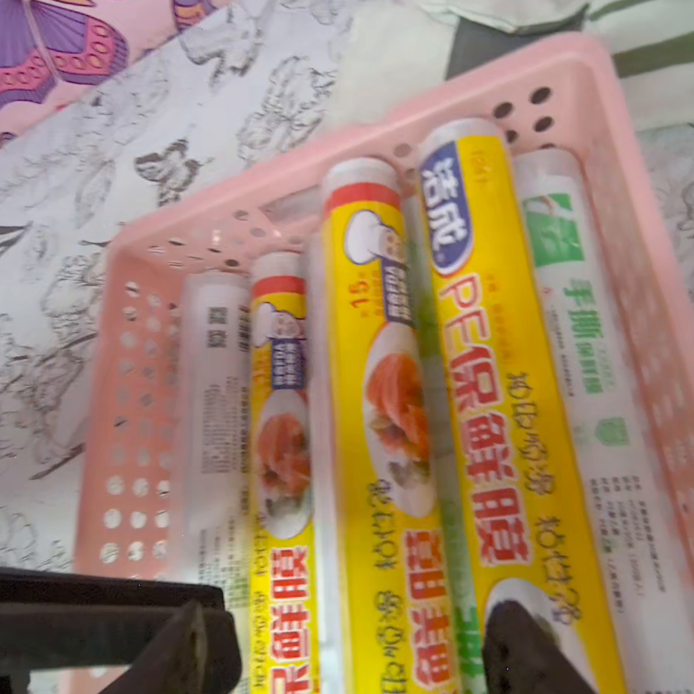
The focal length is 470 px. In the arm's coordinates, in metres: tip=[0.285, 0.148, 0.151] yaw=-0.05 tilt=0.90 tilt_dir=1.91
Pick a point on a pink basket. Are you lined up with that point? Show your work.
Pink basket: at (259, 212)
Where the gripper would land if it went straight down: (444, 600)
Gap right in the image ~ -0.088 m
Gap up in the image ~ 0.169 m
Image right, in the arm's axes = (cos(yaw), sin(yaw)) = (cos(-0.05), sin(-0.05)) = (0.999, -0.050)
Image up, in the arm's axes = (-sin(yaw), cos(yaw)) = (0.050, 0.999)
Move = gap right * image right + gap up * image up = -0.088 * (0.999, -0.050) + 0.169 * (0.050, 0.999) = (-0.079, 0.173) m
Target = tip + move = (0.285, 0.148) + (-0.079, 0.173) = (0.206, 0.321) m
Distance to move = sqrt((-0.079)**2 + 0.173**2) = 0.190 m
Lined up (within 0.02 m)? 0.190 >= 0.02, so no
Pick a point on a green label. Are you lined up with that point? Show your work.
Green label: at (548, 212)
Where the gripper would land if it went straight down: (444, 600)
Gap right in the image ~ 0.048 m
Gap up in the image ~ 0.140 m
Image right, in the arm's axes = (cos(yaw), sin(yaw)) = (cos(-0.05), sin(-0.05)) = (0.999, -0.050)
Image up, in the arm's axes = (-sin(yaw), cos(yaw)) = (0.050, 0.999)
Move = gap right * image right + gap up * image up = 0.048 * (0.999, -0.050) + 0.140 * (0.050, 0.999) = (0.055, 0.137) m
Target = tip + move = (0.285, 0.148) + (0.055, 0.137) = (0.340, 0.285) m
Distance to move = sqrt(0.055**2 + 0.137**2) = 0.148 m
Lined up (within 0.02 m)? 0.148 >= 0.02, so no
